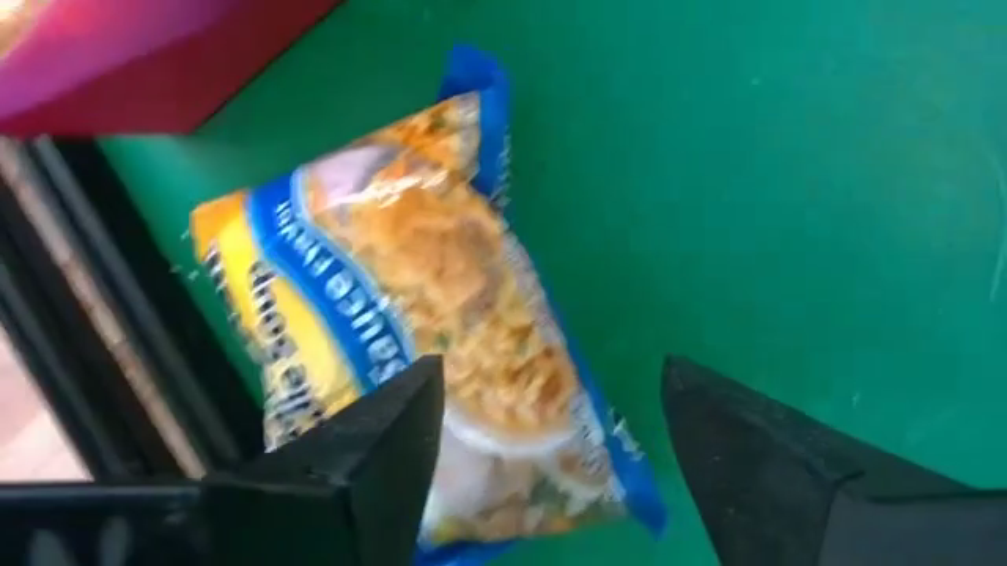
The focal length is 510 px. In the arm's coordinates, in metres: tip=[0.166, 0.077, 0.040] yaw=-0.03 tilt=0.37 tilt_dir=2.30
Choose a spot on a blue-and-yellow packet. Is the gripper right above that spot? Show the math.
Blue-and-yellow packet: pixel (413, 321)
Going straight down, the gripper lands at: (565, 362)
Error right in the image: about -0.036 m
Error up in the image: about 0.009 m
Image right, in the arm's axes = (cos(yaw), sin(yaw)) = (cos(-0.03), sin(-0.03)) = (1.000, -0.030)
Image up, in the arm's axes = (-sin(yaw), cos(yaw)) = (0.030, 1.000)
Move = error right * image right + error up * image up = -0.036 * (1.000, -0.030) + 0.009 * (0.030, 1.000) = (-0.036, 0.010) m
Goal = tip + move = (0.166, 0.077) + (-0.036, 0.010) = (0.130, 0.087) m
Distance to move = sqrt((-0.036)^2 + 0.010^2) = 0.037 m
Lined up (within 0.02 m)? 0.037 >= 0.02, so no
